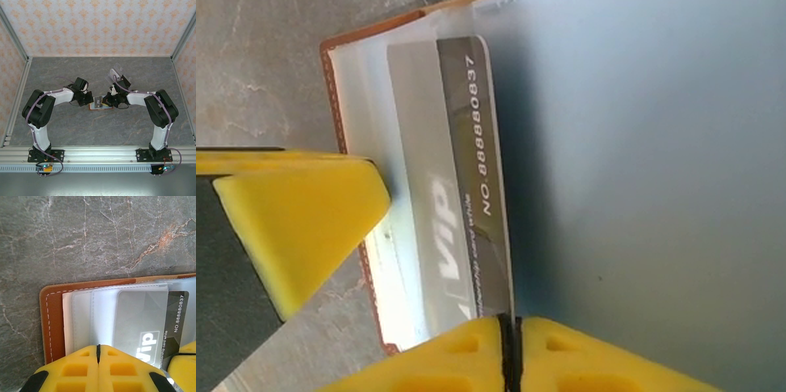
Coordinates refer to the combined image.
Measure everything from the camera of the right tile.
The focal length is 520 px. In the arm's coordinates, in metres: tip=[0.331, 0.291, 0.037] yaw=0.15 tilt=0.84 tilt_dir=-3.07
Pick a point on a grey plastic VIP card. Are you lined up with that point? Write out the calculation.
Grey plastic VIP card: at (450, 140)
Going straight down, the gripper lands at: (565, 310)
Error right in the image: about -0.029 m
Error up in the image: about 0.029 m
Image right, in the arm's axes = (cos(yaw), sin(yaw)) = (cos(0.15), sin(0.15)) = (0.989, 0.149)
Image up, in the arm's axes = (-sin(yaw), cos(yaw)) = (-0.149, 0.989)
Move = error right * image right + error up * image up = -0.029 * (0.989, 0.149) + 0.029 * (-0.149, 0.989) = (-0.033, 0.024) m
Target = tip + move = (0.331, 0.291) + (-0.033, 0.024) = (0.298, 0.315) m
Length of the move = sqrt((-0.033)^2 + 0.024^2) = 0.041 m
Lined up (within 0.02 m)? 0.041 >= 0.02, so no
